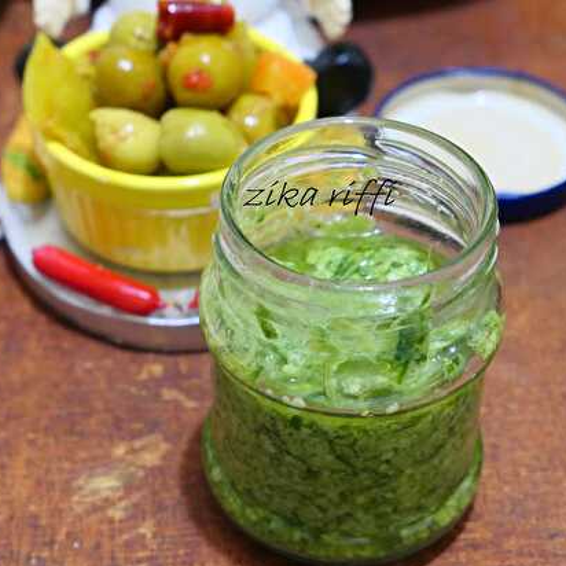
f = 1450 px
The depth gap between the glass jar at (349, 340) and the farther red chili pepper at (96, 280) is 93 mm.
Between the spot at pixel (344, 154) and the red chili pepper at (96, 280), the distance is 94 mm.
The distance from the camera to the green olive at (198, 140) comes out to 381 mm.
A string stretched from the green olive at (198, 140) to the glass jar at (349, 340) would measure 97 mm.
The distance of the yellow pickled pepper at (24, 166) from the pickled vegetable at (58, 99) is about 38 mm.
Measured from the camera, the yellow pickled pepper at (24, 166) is 425 mm away.
